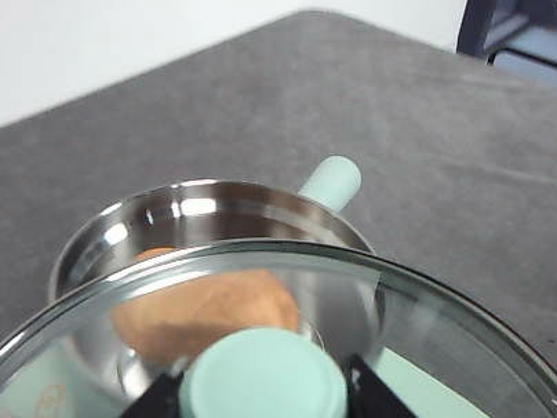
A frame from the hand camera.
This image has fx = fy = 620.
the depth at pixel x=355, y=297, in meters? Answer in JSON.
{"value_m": 0.171}
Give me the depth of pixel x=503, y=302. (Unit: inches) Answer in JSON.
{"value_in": 19.5}
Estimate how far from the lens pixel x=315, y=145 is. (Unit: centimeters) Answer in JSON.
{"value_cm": 65.6}
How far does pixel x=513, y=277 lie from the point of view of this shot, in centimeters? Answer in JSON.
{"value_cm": 51.8}
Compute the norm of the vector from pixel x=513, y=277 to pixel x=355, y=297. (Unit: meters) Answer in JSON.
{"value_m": 0.388}
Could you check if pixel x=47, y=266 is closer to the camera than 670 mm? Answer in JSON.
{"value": true}
